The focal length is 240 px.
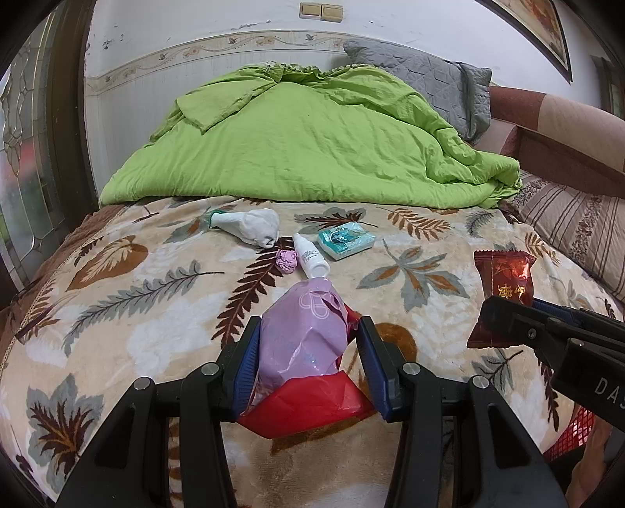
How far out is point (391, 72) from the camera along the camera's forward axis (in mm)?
626

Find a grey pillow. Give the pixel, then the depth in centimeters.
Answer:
(430, 81), 65.0 centimeters

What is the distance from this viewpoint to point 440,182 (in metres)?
0.623

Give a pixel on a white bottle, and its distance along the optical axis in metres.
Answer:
(311, 258), 0.294 metres

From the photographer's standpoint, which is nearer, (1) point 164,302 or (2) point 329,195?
(1) point 164,302

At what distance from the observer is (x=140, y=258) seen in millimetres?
310

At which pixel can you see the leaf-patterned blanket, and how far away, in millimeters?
(116, 313), 214 millimeters

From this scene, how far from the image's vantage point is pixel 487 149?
2.420 ft

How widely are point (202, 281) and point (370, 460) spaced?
25.7cm

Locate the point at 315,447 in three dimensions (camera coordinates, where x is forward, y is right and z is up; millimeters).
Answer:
(128, 3, -129)

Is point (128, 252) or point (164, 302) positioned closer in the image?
point (164, 302)

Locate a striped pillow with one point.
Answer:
[578, 226]

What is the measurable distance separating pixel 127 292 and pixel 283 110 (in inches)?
22.16

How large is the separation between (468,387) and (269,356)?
7.7 centimetres

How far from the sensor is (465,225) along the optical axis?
1.583 ft

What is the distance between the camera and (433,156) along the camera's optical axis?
0.622 metres

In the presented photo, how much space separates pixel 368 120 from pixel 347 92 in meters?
0.163

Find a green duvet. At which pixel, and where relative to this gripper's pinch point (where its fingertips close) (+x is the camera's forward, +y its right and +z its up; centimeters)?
(312, 144), offset (42.6, 0.4, 32.6)

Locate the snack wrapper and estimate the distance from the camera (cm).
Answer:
(505, 281), 11.3 cm

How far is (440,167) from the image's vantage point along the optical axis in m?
0.614

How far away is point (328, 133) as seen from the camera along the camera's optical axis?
56.8cm

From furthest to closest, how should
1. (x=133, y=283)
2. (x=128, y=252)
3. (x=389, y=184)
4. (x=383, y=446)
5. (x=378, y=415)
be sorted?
(x=389, y=184), (x=128, y=252), (x=133, y=283), (x=378, y=415), (x=383, y=446)

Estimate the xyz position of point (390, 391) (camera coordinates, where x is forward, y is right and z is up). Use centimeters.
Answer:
(6.8, 2.6, -4.3)
